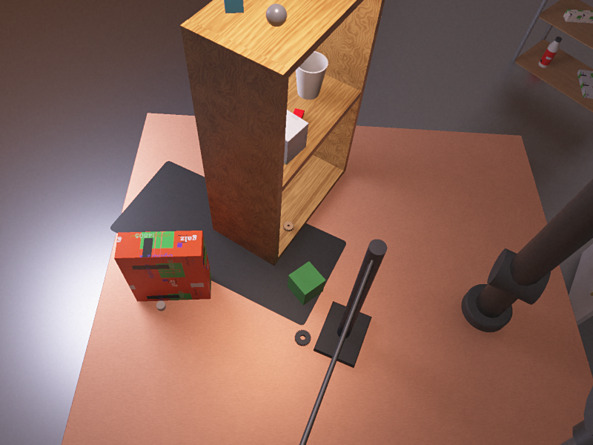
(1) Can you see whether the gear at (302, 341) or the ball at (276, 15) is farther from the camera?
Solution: gear
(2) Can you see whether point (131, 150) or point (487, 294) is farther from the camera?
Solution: point (131, 150)
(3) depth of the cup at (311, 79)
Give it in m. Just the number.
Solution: 1.021
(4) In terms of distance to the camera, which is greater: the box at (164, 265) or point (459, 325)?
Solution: point (459, 325)
